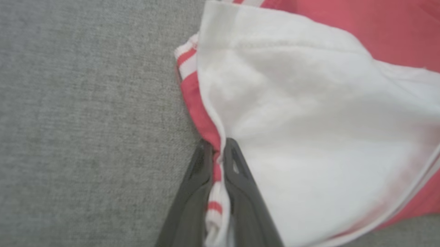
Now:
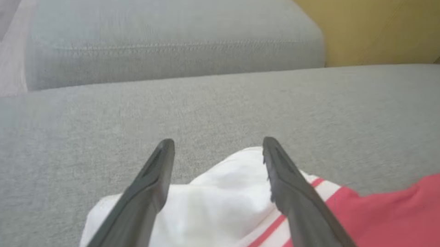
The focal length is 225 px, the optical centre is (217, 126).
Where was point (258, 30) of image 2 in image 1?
out of view
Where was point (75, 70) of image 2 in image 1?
out of view
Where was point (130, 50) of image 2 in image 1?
out of view
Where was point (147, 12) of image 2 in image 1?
out of view
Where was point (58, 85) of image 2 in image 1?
out of view
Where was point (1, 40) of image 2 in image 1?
out of view
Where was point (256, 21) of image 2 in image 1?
out of view
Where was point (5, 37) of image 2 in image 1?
out of view
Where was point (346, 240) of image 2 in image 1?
on the gripper
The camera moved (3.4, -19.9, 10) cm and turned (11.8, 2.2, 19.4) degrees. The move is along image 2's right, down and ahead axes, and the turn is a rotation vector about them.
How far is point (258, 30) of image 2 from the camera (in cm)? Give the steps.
In image 1: out of view, so can't triangulate
Depth by eye ~ 40.2 cm
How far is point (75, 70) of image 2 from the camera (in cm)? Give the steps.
In image 1: out of view, so can't triangulate
Depth by eye ~ 31.0 cm
